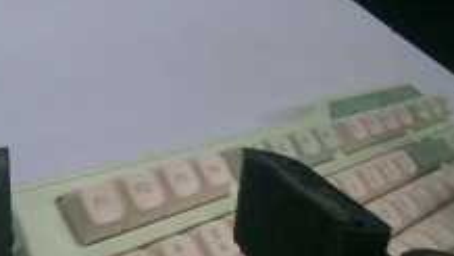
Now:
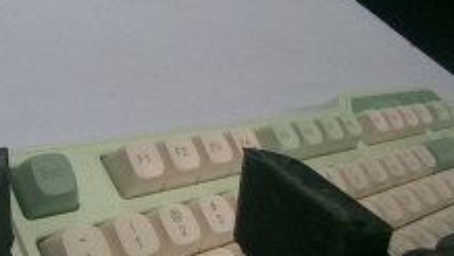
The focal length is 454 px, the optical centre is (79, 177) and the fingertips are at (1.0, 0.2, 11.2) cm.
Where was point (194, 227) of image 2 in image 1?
out of view
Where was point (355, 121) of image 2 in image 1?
[331, 131]
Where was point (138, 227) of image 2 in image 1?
out of view
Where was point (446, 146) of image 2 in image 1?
[427, 149]
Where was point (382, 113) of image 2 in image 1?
[359, 119]
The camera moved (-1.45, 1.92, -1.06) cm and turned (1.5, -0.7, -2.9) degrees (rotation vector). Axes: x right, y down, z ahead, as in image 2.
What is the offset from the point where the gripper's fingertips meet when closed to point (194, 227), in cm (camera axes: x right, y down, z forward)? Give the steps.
Same point in image 1: out of view, so can't triangulate
Estimated depth ≈ 15.3 cm
Right of the camera = (x - centre x) * depth / focal length = (194 - 79) * 15.3 / 454 = 3.9 cm
Down from the camera = (y - centre y) * depth / focal length = (227 - 177) * 15.3 / 454 = 1.7 cm
From the fingertips = (right, down, depth) - fingertips = (3.9, 1.7, 15.3) - (1.0, 0.2, 11.2) = (2.9, 1.5, 4.1) cm
Between the fingers? no
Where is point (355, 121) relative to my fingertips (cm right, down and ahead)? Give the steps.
Same point in image 1: (331, 131)
Lens distortion: small
With the camera's turn undone = (331, 131) rotated by (-1.5, 0.7, 2.9) degrees = (340, 156)
Disparity in y = 156 - 121 = 35 px
Pixels from centre = 156 - 177 = -21 px
Depth = (focal length * move down - pixels from centre * move ahead) / disparity = (454 * 1.92 - (-21) * (-1.06)) / 35 = (871.68 - 22.26) / 35 = 849.42 / 35 = 24.3 cm
Right of the camera = (x - centre x) * depth / focal length = (355 - 79) * 24.3 / 454 = 14.8 cm
Down from the camera = (y - centre y) * depth / focal length = (121 - 177) * 24.3 / 454 = -3.0 cm
From the fingertips = (right, down, depth) - fingertips = (14.8, -3.0, 24.3) - (1.0, 0.2, 11.2) = (13.8, -3.2, 13.1) cm
Between the fingers? no
